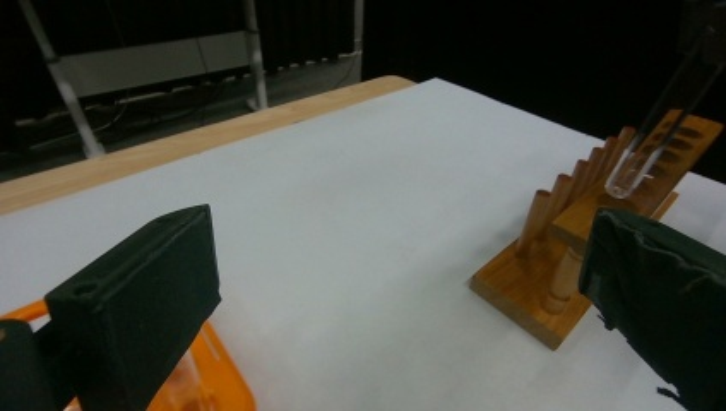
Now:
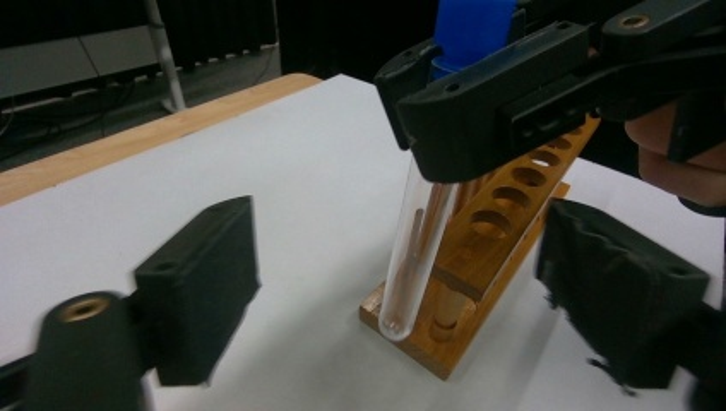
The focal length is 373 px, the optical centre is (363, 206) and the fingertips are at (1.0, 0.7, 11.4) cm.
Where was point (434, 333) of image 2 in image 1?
[547, 304]
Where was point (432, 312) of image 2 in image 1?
[545, 286]
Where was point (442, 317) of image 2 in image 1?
[557, 290]
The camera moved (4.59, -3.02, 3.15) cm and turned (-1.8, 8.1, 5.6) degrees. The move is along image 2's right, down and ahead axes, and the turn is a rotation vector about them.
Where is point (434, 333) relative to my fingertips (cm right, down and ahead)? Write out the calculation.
Same point in image 1: (547, 304)
Lens distortion: small
Without the rotation = (547, 304) rotated by (1.8, -8.1, -5.6) degrees = (492, 272)
Parallax in y = 272 - 333 = -61 px
Pixels from centre = 272 - 206 = 66 px
Depth = (focal length * move down - pixels from centre * move ahead) / parallax = (373 * (-3.02) - 66 * 3.15) / (-61) = (-1126.46 - 207.9) / (-61) = -1334.36 / (-61) = 21.9 cm
Right of the camera = (x - centre x) * depth / focal length = (434 - 363) * 21.9 / 373 = 4.2 cm
Down from the camera = (y - centre y) * depth / focal length = (333 - 206) * 21.9 / 373 = 7.5 cm
From the fingertips = (right, down, depth) - fingertips = (4.2, 7.5, 21.9) - (1.0, 0.7, 11.4) = (3.2, 6.8, 10.5) cm
Between the fingers? no
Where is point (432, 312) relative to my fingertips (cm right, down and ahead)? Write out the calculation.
Same point in image 1: (545, 286)
Lens distortion: small
Without the rotation = (545, 286) rotated by (1.8, -8.1, -5.6) degrees = (489, 255)
Parallax in x = 489 - 432 = 57 px
Pixels from centre = 489 - 363 = 126 px
Depth = (focal length * move right - pixels from centre * move ahead) / parallax = (373 * 4.59 - 126 * 3.15) / 57 = (1712.07 - 396.9) / 57 = 1315.17 / 57 = 23.1 cm
Right of the camera = (x - centre x) * depth / focal length = (432 - 363) * 23.1 / 373 = 4.3 cm
Down from the camera = (y - centre y) * depth / focal length = (312 - 206) * 23.1 / 373 = 6.6 cm
From the fingertips = (right, down, depth) - fingertips = (4.3, 6.6, 23.1) - (1.0, 0.7, 11.4) = (3.3, 5.9, 11.7) cm
Between the fingers? no
